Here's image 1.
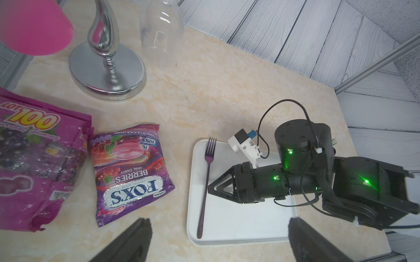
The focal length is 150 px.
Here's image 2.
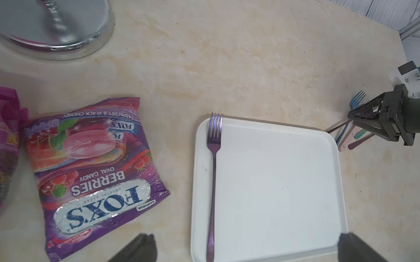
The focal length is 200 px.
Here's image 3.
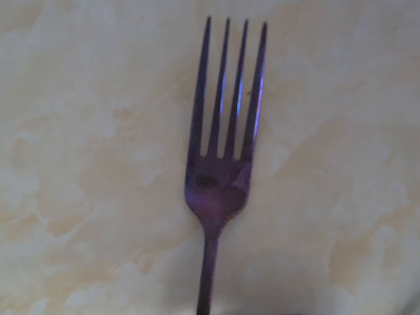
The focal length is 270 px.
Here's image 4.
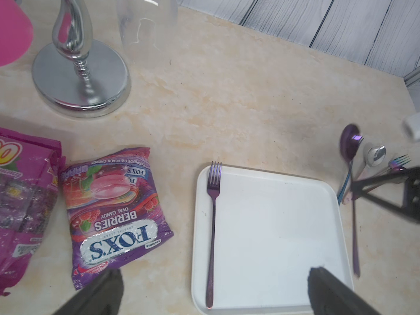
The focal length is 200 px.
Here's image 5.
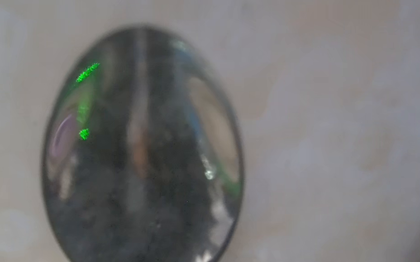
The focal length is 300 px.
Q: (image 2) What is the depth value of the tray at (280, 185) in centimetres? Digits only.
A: 34.1
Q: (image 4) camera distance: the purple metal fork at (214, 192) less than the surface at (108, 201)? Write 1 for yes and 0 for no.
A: 0
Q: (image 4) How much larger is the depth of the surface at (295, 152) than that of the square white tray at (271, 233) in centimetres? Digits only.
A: 8.7
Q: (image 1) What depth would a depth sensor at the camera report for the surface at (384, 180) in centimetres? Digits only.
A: 18.4
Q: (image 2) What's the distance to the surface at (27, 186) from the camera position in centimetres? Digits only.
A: 26.3
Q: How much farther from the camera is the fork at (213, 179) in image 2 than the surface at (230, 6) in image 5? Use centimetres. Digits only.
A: 24.0
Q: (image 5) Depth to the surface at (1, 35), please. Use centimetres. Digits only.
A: 6.4
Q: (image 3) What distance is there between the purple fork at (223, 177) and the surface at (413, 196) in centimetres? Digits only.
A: 7.1
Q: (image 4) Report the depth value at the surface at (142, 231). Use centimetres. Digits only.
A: 27.3
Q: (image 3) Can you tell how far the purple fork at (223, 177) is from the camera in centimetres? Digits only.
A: 10.0
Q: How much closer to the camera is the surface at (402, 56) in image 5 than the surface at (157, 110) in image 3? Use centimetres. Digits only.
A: 2.5
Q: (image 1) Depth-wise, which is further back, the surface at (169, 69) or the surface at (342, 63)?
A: surface at (342, 63)
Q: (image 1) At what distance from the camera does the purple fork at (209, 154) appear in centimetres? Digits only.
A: 36.0
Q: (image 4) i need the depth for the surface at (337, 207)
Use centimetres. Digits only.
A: 41.3
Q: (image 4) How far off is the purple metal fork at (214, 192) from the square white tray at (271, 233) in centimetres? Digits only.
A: 12.3
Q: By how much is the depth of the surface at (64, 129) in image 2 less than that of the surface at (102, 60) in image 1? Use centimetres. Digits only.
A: 7.2
